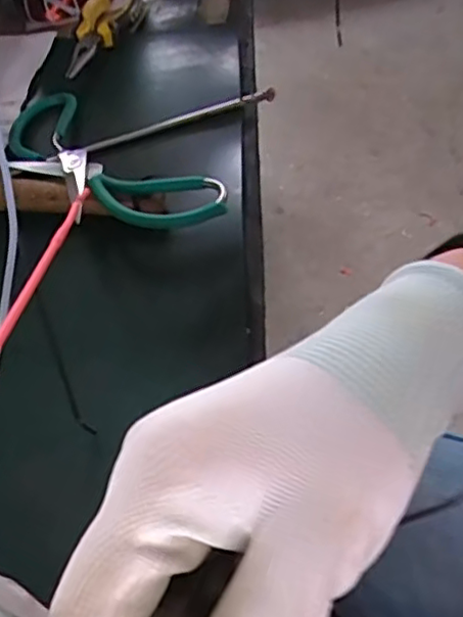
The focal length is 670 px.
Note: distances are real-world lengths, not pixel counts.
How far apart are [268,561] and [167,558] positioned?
0.081ft

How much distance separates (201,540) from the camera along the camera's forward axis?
0.168 m

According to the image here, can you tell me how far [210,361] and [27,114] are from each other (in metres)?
0.297

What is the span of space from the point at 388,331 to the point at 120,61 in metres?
0.519

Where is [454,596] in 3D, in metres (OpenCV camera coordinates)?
(0.160, 0.207, 0.489)

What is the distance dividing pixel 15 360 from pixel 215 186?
0.180 meters

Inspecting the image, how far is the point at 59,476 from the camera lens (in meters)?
0.375

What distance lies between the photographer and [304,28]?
2334 millimetres

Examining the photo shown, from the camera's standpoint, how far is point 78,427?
378mm

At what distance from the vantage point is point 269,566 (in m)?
0.162

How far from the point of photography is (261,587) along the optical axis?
0.160 meters

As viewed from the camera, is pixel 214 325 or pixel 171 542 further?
pixel 214 325

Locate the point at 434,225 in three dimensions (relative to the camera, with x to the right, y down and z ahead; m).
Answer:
(0.497, -0.204, 1.652)

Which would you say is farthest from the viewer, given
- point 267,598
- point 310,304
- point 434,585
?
point 310,304

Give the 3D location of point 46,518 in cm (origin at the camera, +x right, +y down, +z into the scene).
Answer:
(-10.3, 11.7, 37.0)

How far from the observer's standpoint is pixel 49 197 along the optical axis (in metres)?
0.477

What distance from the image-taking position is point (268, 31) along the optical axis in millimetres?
2375

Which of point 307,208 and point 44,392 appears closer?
point 44,392

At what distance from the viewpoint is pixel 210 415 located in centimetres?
18.3

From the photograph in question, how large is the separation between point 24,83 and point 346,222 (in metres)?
1.153

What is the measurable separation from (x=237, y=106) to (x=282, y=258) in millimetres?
1017

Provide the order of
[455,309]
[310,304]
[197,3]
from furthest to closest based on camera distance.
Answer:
[310,304] → [197,3] → [455,309]

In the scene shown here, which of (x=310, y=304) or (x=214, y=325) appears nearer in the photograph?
(x=214, y=325)
